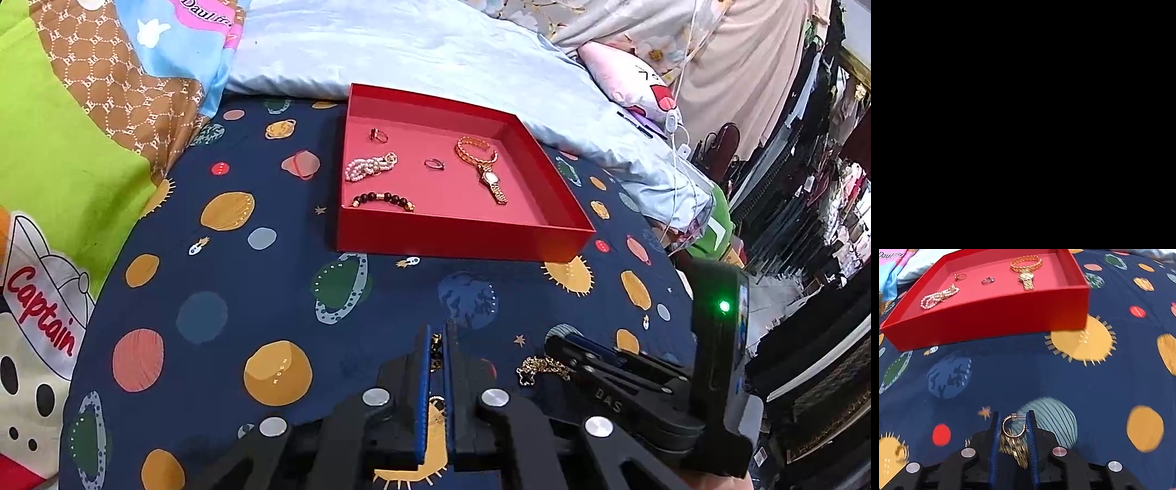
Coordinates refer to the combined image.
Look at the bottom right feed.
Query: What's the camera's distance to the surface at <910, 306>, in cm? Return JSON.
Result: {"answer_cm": 22.7}
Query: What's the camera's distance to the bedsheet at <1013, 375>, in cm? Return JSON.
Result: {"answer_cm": 15.9}
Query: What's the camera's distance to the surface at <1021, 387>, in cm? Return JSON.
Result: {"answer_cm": 15.2}
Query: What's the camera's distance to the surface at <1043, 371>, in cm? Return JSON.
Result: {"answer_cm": 15.8}
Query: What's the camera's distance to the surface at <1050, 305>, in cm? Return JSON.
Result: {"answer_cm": 15.3}
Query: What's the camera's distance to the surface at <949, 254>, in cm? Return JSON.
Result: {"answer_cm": 30.3}
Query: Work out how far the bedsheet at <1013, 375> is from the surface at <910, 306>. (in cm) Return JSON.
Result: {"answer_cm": 20.8}
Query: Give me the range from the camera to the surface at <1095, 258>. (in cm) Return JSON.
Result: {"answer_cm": 27.9}
